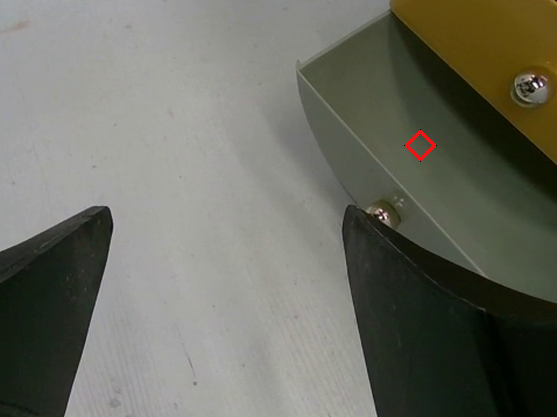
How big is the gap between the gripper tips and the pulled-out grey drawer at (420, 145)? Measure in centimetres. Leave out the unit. 25.8
